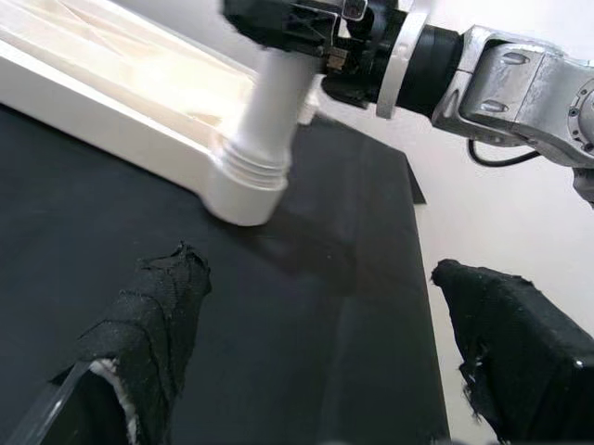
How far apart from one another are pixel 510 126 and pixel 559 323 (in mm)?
170

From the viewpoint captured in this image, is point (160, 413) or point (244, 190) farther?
point (244, 190)

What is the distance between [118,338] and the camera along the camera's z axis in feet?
0.20

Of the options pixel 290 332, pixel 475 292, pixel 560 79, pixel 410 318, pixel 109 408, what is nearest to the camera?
pixel 109 408

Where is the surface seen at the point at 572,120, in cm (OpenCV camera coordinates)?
(14.4, -5.4, 20.0)

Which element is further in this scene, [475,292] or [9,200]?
[9,200]

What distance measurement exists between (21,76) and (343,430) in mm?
319

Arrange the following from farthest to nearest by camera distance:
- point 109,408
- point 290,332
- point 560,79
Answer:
1. point 290,332
2. point 560,79
3. point 109,408

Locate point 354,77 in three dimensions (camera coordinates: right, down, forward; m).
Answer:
(0.032, -0.087, 0.226)

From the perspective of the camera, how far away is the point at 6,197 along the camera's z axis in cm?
23.4

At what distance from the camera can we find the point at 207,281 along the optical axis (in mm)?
98

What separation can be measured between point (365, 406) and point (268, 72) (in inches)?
8.85

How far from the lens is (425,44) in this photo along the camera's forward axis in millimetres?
207

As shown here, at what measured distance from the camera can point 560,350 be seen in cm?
6.3

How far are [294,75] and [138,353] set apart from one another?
0.22 m

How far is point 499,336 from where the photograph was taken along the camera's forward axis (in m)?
0.08

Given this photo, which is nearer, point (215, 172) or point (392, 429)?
point (392, 429)

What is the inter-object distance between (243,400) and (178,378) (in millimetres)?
140

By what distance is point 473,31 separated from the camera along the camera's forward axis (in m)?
0.20

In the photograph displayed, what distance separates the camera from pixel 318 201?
0.42m

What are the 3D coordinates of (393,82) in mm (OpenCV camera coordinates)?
(52, -80, 215)

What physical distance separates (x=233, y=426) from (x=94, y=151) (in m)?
0.23

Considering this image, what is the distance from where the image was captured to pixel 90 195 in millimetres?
264
